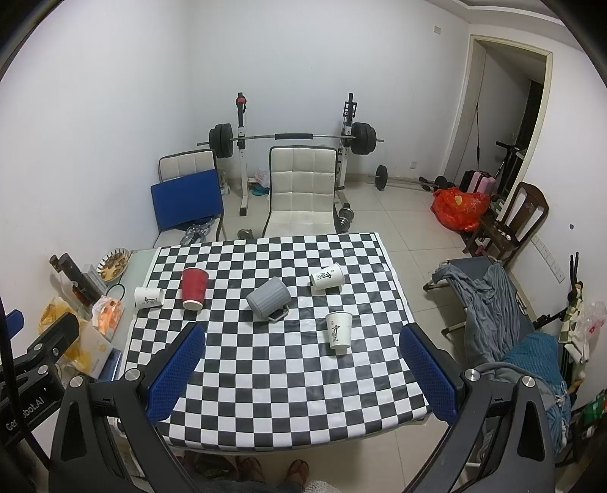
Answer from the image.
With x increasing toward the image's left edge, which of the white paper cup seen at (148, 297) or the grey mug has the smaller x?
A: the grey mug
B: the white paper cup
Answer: A
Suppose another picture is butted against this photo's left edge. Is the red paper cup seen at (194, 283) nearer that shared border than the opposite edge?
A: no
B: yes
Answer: B
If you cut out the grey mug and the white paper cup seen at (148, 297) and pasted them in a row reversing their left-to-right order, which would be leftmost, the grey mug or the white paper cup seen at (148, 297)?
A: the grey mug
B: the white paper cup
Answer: A
